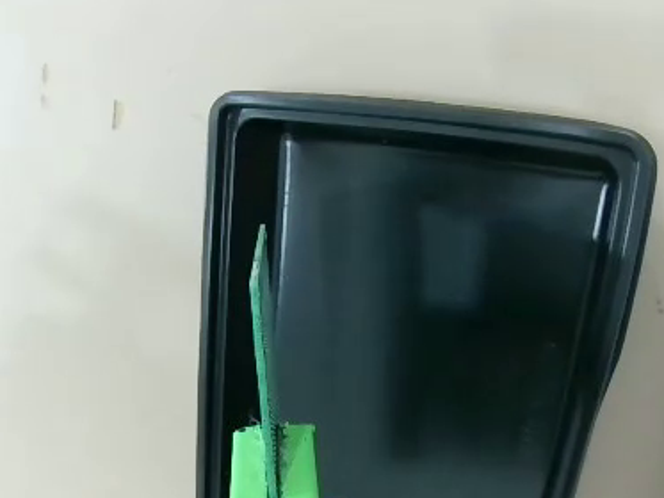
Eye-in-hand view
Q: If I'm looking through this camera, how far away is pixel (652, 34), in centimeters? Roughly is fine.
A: 17 centimeters
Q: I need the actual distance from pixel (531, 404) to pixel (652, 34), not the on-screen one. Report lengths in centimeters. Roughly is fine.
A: 12 centimeters
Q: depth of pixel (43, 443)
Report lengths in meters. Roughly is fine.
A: 0.33 meters
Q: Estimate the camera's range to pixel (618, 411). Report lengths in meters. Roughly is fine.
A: 0.19 meters
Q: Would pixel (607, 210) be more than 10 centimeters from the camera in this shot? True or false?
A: true
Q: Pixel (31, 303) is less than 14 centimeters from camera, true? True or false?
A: false
